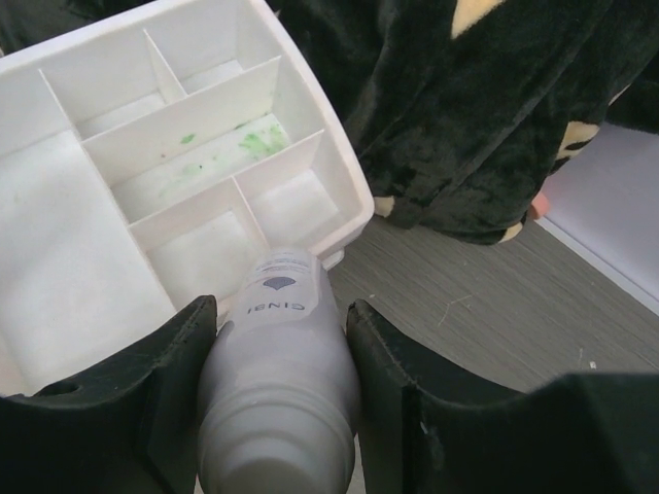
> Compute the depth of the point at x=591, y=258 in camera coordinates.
Close to 57.2 cm.
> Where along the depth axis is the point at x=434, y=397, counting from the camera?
6.6 cm, roughly.
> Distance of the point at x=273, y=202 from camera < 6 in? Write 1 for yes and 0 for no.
0
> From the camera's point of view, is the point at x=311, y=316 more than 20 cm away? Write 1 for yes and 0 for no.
0
